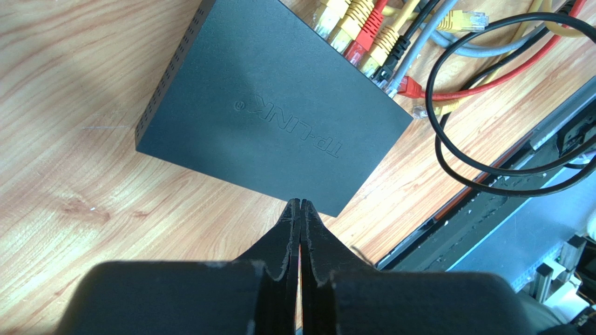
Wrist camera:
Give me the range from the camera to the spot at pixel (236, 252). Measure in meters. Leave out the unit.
0.254
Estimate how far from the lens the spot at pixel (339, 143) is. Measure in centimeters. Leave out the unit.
20.5
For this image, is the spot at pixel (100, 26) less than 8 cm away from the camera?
no
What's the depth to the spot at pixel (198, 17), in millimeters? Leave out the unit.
143
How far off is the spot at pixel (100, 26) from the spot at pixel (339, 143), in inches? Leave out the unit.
5.7
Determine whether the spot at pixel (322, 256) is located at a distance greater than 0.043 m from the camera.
yes
